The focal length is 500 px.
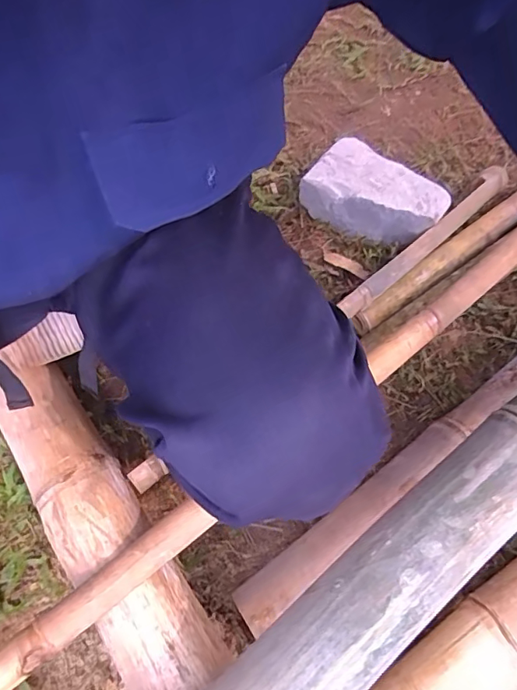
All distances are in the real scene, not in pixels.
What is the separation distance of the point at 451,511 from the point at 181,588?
25.9 centimetres

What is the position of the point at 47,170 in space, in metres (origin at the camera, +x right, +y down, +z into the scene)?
(-0.104, -0.086, 0.245)

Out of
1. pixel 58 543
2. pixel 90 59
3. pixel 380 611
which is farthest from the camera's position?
pixel 58 543

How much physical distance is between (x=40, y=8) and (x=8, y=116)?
0.045 m

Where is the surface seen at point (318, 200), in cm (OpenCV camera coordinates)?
(9.2, -22.0, 75.8)

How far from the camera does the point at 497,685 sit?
466mm

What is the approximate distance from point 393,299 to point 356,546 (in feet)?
1.284

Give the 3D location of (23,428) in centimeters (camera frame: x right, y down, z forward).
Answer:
(-25.5, 9.1, 54.2)

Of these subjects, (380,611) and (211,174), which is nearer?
(211,174)

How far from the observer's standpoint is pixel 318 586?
0.396m

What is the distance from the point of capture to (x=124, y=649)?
43.4 cm

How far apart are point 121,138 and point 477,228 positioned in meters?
0.674

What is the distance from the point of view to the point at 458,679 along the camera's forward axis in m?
0.468

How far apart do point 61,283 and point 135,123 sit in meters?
0.120

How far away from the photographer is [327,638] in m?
0.357

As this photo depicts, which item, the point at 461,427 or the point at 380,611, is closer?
the point at 380,611

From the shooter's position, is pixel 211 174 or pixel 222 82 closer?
pixel 222 82

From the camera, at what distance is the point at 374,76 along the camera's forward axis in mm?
962

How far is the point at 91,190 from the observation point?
0.264 meters

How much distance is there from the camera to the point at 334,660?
35.1 cm

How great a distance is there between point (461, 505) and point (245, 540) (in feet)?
0.965

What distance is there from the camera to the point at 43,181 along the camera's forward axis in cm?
24.9

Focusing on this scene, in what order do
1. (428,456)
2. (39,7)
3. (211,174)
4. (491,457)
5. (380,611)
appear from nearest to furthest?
(39,7) < (211,174) < (380,611) < (491,457) < (428,456)
